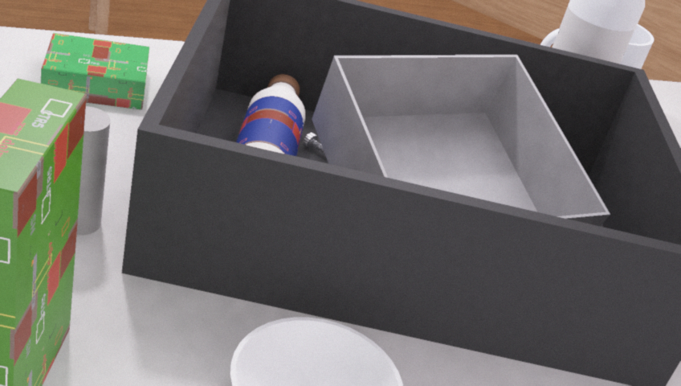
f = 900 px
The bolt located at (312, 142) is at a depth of 818 millimetres.
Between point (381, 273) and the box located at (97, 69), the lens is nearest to point (381, 273).
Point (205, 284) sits 638 millimetres from the camera.
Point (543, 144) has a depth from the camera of 762 millimetres.
